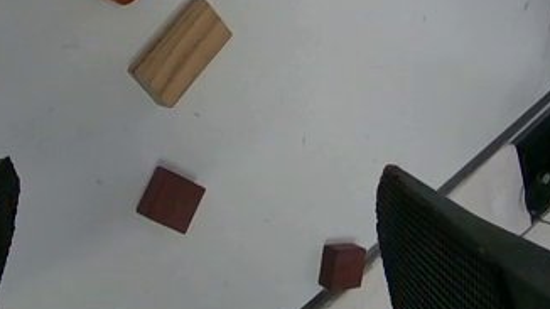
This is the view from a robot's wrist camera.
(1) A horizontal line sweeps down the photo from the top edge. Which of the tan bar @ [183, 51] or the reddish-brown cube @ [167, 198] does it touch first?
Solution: the tan bar
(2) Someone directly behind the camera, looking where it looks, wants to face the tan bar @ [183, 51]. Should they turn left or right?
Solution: left
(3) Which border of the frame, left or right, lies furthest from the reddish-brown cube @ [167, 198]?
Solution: right
